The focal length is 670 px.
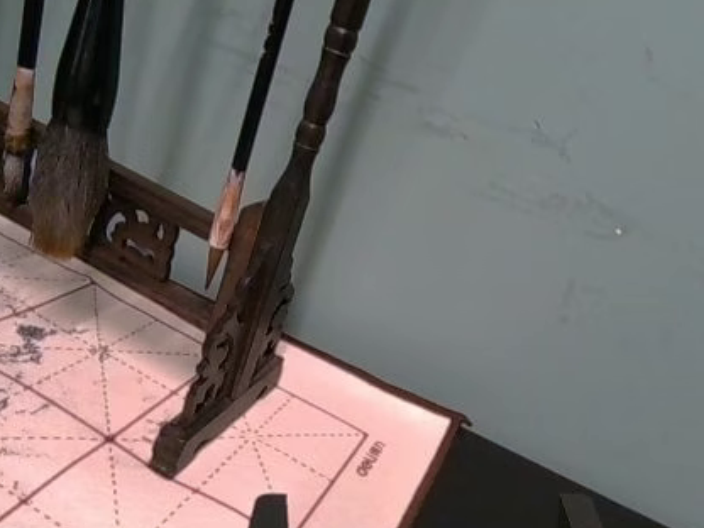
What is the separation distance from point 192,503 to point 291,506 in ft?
0.15

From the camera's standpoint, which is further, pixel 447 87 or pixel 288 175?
pixel 447 87

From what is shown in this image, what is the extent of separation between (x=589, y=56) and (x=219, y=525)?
29.6 cm

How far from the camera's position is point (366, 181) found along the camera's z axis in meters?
0.41

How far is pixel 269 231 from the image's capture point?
300 millimetres

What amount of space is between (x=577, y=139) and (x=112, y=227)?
25.1 centimetres

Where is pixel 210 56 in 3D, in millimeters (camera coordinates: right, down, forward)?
(-85, -126, 419)

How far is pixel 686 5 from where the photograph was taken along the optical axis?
1.084ft

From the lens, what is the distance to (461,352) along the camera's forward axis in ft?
1.36

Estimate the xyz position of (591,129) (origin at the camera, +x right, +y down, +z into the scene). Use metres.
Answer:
(0.130, -0.073, 0.359)

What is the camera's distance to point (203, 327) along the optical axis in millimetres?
332

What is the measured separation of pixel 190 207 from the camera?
321 millimetres

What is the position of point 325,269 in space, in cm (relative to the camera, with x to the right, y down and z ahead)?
(-1.6, 0.4, 43.1)

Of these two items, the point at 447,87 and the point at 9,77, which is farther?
the point at 9,77

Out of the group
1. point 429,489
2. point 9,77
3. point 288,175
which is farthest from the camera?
point 9,77

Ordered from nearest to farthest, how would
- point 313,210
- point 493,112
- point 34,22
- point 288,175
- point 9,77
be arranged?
point 288,175 < point 34,22 < point 493,112 < point 313,210 < point 9,77

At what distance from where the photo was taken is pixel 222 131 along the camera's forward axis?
431 mm

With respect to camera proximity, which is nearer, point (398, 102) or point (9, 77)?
point (398, 102)

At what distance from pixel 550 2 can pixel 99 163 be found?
9.45 inches

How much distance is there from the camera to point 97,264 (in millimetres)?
348

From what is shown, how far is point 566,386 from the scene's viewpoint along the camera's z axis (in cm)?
40.0

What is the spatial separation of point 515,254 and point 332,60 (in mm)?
175

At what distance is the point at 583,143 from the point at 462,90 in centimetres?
7.2
